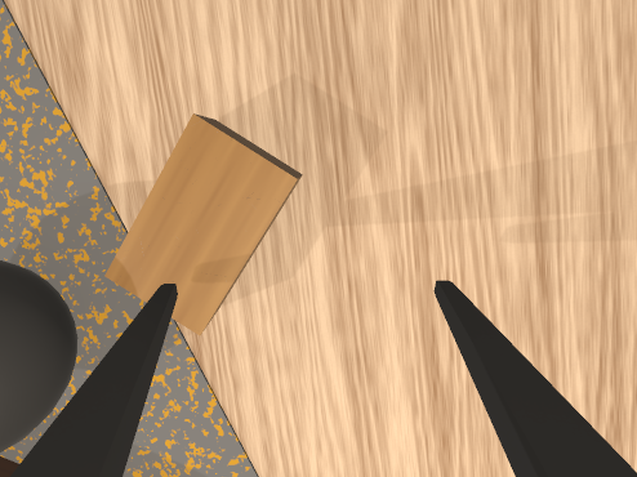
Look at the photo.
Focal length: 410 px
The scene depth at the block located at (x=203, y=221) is 129 mm.
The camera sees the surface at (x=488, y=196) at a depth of 152 mm.
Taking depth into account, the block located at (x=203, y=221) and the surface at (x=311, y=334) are 65 mm apart.
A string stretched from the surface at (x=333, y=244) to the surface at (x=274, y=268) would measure 25 mm.
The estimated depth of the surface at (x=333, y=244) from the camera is 157 mm.
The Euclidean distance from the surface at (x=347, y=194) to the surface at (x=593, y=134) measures 85 mm.
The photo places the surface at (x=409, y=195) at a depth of 152 mm.
